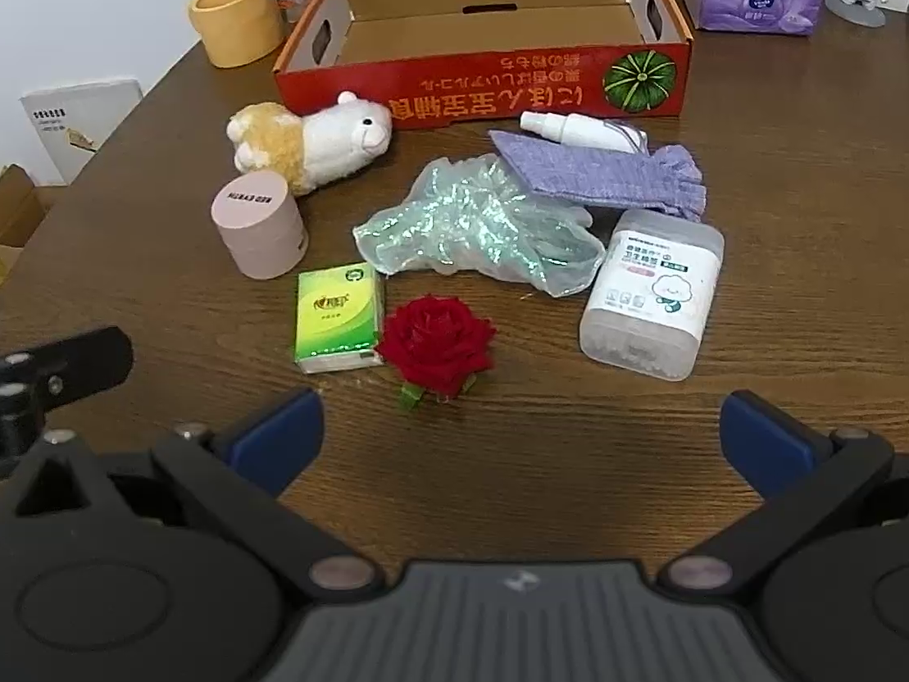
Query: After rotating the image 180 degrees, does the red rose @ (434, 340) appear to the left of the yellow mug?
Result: Yes
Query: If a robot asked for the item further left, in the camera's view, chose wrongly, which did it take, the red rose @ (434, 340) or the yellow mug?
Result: The red rose
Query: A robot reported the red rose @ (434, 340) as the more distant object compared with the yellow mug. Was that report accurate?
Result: No
